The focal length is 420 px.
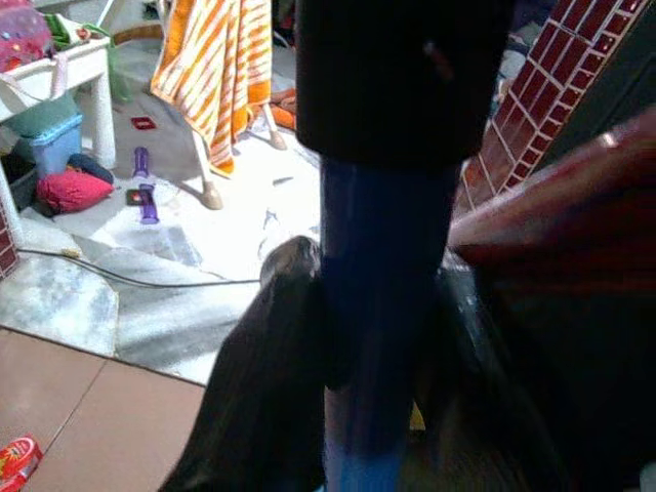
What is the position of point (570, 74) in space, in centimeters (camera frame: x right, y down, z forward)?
(26.1, -18.0, 45.1)

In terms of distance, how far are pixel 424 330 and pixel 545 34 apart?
606mm

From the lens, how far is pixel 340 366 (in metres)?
0.079

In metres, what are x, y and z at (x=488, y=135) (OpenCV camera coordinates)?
(0.237, -0.156, 0.624)

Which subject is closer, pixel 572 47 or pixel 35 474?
pixel 572 47

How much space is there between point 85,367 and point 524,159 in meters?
0.897

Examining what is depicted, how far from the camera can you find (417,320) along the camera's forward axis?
2.77 inches

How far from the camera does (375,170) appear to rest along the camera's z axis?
0.185 feet

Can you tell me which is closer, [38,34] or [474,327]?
[474,327]

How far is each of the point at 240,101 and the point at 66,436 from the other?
1008mm

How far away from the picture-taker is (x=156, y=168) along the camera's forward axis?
137.8cm

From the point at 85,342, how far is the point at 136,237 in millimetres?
339

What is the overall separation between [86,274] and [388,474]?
1.091 metres

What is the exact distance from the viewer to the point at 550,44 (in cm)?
51.7

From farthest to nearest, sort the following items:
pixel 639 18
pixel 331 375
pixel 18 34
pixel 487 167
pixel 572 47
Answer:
1. pixel 18 34
2. pixel 487 167
3. pixel 572 47
4. pixel 639 18
5. pixel 331 375

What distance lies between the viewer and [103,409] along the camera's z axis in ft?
2.651

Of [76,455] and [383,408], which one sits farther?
[76,455]

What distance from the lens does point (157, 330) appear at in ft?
3.115

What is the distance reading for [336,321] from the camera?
2.88 inches

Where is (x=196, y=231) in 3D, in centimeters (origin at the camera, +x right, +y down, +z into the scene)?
(-39.2, -2.5, 121.2)

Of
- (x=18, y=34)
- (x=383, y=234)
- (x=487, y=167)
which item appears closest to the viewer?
(x=383, y=234)

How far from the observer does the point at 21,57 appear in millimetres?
873

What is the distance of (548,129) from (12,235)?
3.587ft
